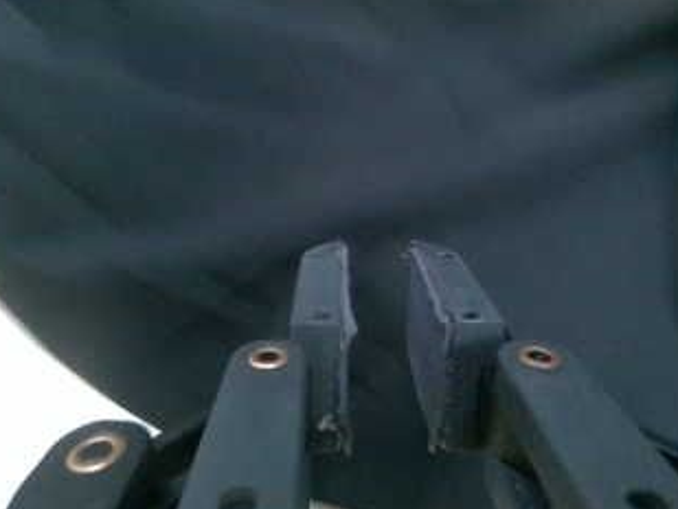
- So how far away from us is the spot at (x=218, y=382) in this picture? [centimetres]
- The spot at (x=218, y=382) sits about 12.0 cm away.
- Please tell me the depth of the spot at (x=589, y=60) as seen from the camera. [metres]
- It's about 0.218 m away.
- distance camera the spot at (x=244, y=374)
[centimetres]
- I'd estimate 6.8 cm.
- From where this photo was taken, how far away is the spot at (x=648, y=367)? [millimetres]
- Depth: 161 mm.
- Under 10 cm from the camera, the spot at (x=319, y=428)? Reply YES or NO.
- YES
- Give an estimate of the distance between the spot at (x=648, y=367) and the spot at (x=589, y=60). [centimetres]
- About 14.0 cm apart.
